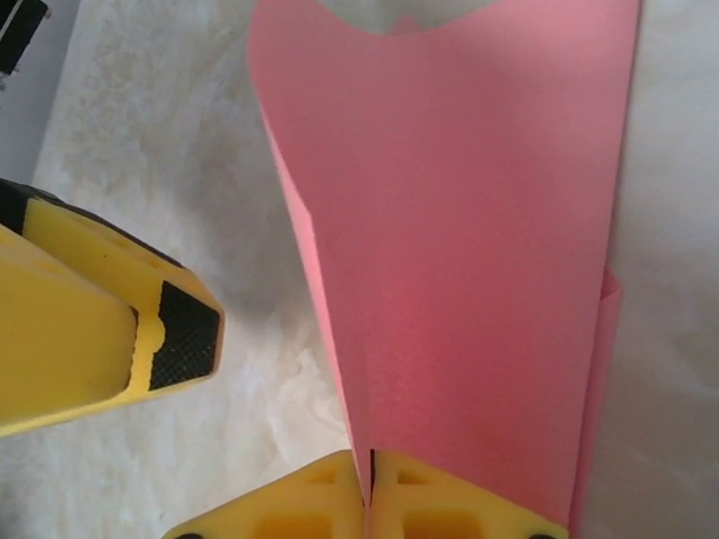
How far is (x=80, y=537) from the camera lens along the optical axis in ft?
0.837

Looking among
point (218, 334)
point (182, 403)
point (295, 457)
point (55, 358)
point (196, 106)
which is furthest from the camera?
point (196, 106)

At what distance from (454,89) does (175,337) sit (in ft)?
0.283

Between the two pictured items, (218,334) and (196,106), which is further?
(196,106)

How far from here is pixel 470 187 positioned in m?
0.116

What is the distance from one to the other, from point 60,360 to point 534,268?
85 millimetres

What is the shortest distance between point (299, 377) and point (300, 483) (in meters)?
0.075

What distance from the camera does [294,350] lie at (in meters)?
0.155

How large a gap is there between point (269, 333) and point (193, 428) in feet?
0.187

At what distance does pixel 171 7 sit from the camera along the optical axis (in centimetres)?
29.1

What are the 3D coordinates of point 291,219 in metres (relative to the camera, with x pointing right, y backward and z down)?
(-0.022, -0.166, -0.016)

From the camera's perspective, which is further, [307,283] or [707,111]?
[307,283]

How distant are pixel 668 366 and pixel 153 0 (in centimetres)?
34.7

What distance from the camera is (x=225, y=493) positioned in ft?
0.553

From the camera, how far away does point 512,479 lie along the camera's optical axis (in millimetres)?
97

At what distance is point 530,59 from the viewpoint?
111 mm

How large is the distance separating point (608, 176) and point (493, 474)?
6.1 cm

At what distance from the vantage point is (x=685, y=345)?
0.267 ft

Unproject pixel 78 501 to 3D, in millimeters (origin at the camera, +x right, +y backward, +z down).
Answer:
(-147, -265, 122)

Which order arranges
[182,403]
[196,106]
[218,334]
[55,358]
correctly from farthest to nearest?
[196,106], [182,403], [218,334], [55,358]

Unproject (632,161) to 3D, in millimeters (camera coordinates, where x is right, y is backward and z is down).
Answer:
(50, -93, -20)

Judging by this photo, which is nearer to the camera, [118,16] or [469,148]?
[469,148]

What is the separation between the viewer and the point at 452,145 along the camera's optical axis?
0.397 ft
